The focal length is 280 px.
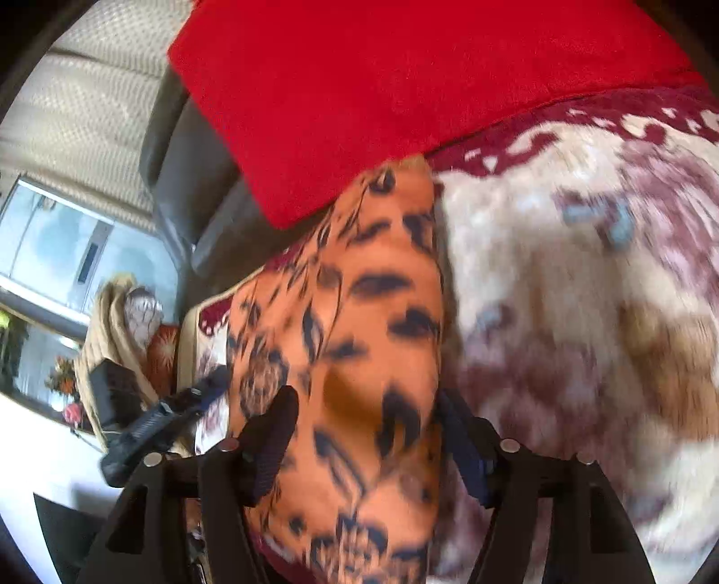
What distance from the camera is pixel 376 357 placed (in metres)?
0.126

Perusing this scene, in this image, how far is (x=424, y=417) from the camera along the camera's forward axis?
114 millimetres

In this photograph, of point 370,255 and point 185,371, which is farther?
point 185,371

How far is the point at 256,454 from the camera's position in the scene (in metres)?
0.069

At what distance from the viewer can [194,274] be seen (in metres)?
0.771

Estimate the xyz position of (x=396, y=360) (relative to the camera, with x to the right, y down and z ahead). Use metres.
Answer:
(0.014, 0.021, 0.123)

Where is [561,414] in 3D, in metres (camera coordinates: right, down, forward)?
(0.087, 0.044, 0.093)

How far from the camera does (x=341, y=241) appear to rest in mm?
178

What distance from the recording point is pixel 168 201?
65.0 cm

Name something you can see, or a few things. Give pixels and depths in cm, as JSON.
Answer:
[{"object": "cloth", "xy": [369, 314], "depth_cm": 13.7}]

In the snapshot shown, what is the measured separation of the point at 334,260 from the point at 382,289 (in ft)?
0.160

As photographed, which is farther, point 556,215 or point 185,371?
point 185,371

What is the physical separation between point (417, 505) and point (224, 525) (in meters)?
0.089

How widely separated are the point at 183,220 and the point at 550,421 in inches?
36.81

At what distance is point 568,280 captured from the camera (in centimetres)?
10.7

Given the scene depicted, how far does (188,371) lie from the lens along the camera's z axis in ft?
2.277
